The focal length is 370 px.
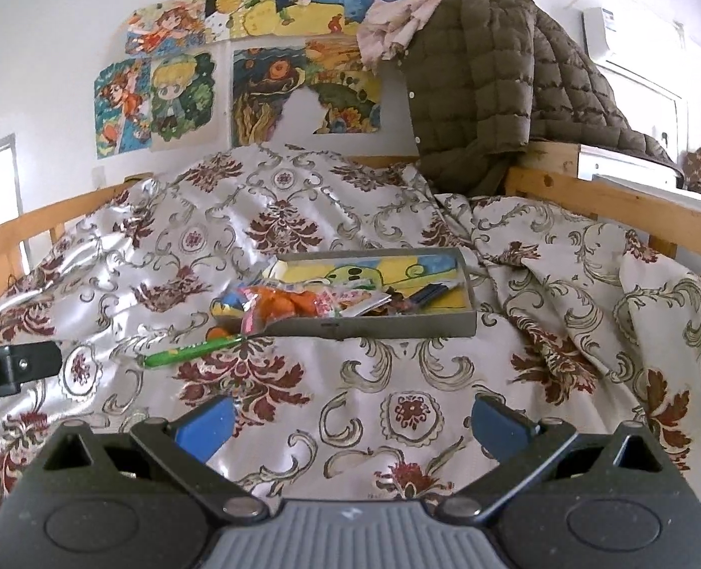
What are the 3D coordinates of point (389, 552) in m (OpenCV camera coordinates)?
(0.005, 0.037, 0.042)

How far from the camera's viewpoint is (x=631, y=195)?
17.89 inches

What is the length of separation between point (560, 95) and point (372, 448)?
3.128ft

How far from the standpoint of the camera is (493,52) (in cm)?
73.9

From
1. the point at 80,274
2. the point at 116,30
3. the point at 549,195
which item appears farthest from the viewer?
the point at 116,30

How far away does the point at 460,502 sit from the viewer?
52 mm

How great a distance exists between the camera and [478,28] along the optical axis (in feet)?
2.473

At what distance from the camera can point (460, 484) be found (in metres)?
0.233

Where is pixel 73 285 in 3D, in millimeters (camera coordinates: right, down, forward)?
(-477, -8, 513)

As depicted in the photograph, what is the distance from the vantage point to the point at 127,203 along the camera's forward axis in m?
0.907

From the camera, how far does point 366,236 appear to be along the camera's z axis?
31.12 inches

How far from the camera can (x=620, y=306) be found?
367 millimetres

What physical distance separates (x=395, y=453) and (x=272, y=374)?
0.592 feet

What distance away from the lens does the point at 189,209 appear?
78.9 cm

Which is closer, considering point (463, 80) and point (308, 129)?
point (463, 80)

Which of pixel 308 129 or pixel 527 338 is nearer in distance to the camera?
pixel 527 338

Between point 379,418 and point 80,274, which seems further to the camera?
point 80,274

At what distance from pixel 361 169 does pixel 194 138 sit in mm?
667

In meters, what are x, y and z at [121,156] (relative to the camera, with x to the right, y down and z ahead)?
(-0.870, -0.500, 1.167)

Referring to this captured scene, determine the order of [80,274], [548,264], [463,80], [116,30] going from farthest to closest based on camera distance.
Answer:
[116,30]
[463,80]
[80,274]
[548,264]

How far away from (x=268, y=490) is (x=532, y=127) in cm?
89.9

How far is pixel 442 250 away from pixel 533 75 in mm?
598

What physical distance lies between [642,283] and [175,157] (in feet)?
4.561
